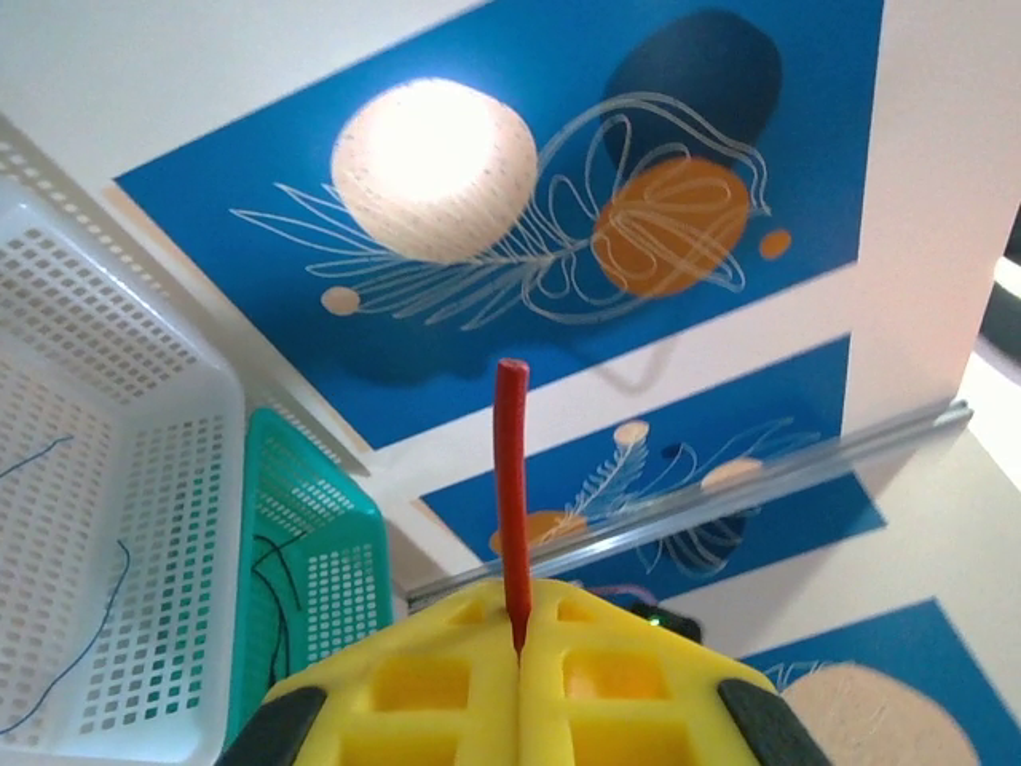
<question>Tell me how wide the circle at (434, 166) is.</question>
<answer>16.8 centimeters</answer>
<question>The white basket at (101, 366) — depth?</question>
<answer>Close to 52.2 centimeters.</answer>
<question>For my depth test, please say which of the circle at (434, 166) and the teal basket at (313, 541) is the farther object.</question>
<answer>the teal basket</answer>
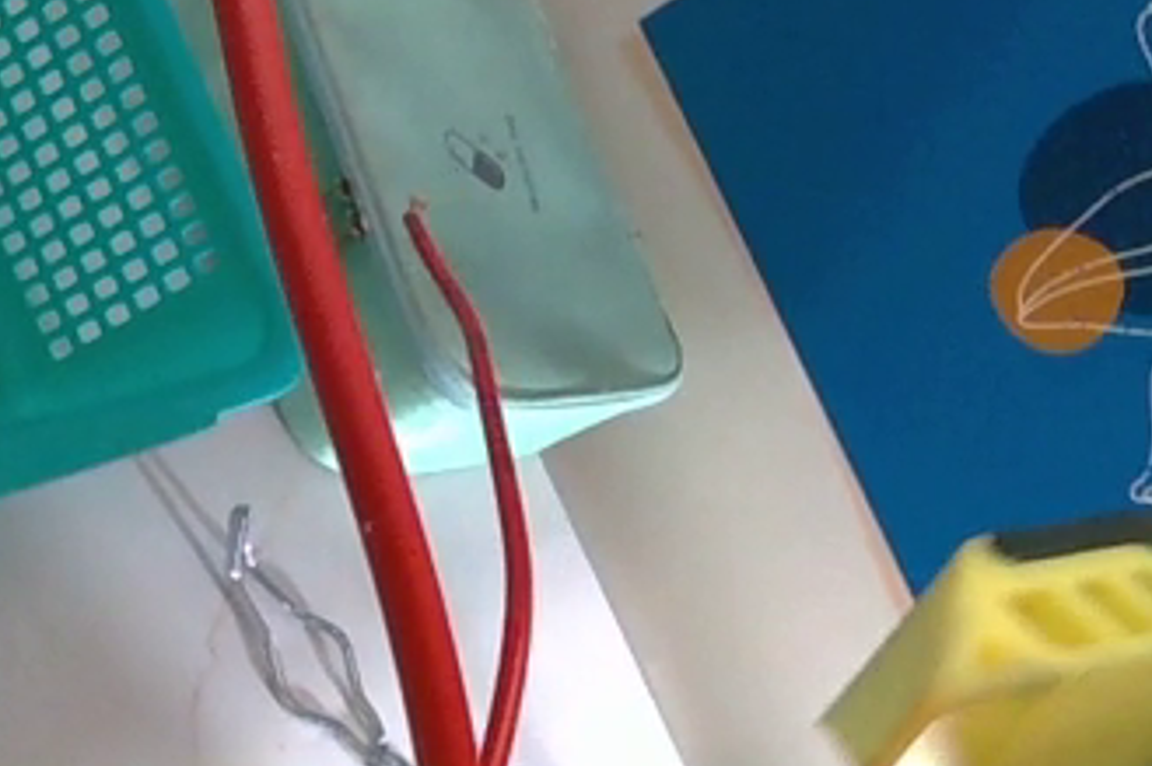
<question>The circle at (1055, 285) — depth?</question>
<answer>Close to 67.1 centimeters.</answer>
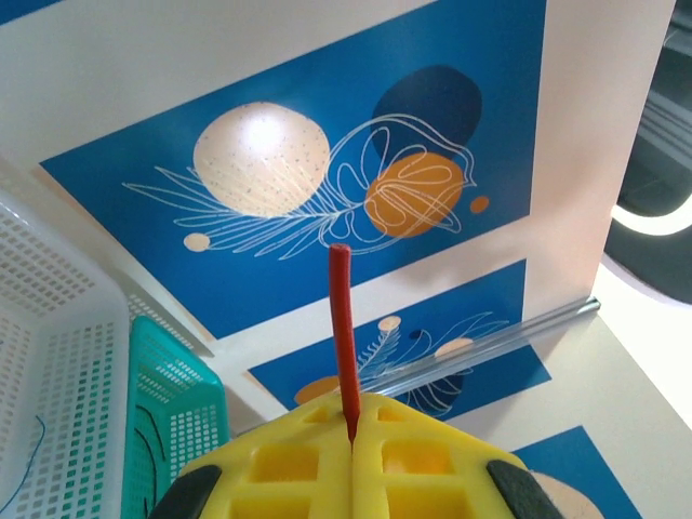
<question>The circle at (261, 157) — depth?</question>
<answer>Close to 54.2 centimeters.</answer>
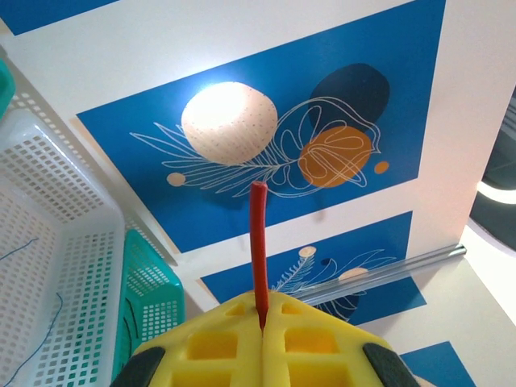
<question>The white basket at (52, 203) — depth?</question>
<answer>Close to 52.6 centimeters.</answer>
